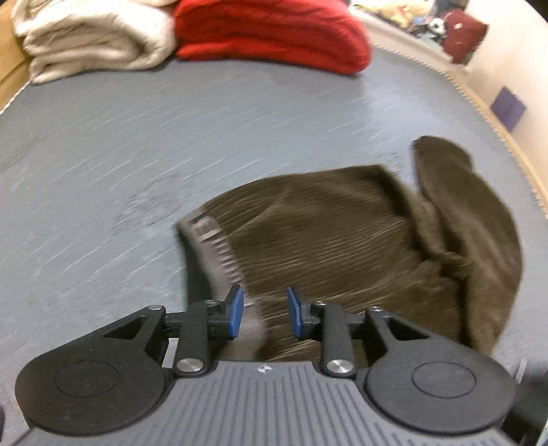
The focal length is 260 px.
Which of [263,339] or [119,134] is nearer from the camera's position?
[263,339]

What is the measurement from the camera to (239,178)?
1.278 ft

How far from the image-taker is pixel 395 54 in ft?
3.262

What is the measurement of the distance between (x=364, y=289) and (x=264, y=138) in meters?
0.314

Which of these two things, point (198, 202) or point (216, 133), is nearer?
point (198, 202)

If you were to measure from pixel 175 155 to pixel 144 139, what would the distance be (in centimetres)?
8.4

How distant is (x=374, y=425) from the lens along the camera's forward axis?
0.039 metres

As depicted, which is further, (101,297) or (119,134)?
(119,134)

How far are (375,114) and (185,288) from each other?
613 mm

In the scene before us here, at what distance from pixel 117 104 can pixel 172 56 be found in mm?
282

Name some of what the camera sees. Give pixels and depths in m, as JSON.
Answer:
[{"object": "pants", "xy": [343, 240], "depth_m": 0.344}]

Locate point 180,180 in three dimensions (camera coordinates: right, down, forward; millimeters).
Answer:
(-136, -78, 370)

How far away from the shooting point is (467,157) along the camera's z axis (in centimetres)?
47.4

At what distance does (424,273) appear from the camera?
0.317 metres

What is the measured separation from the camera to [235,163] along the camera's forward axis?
1.330 ft

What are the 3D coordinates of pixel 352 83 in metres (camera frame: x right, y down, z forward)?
(0.261, -0.459, 0.660)

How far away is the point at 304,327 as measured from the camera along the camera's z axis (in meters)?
0.098

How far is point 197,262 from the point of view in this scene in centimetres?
29.2
